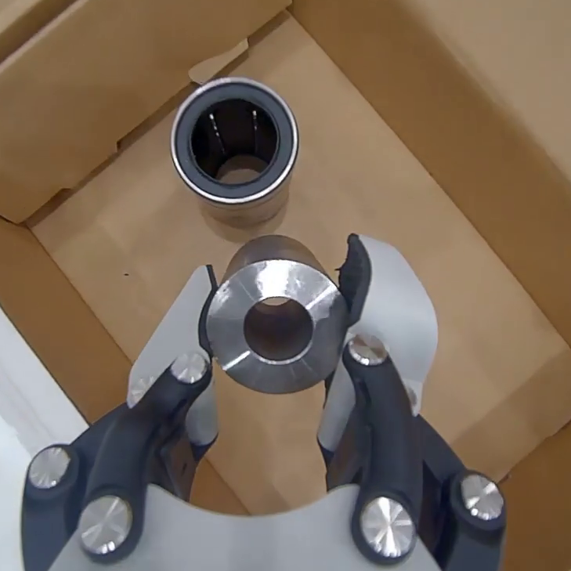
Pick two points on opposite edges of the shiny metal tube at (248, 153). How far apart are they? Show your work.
Physical size ≈ 4.9 cm
Edge pixels: (172, 135), (293, 165)
Size in pixels = √((293 - 172)² + (165 - 135)²) = 125 px
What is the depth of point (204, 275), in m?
0.12
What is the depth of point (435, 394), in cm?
20.6
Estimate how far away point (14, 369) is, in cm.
12.9
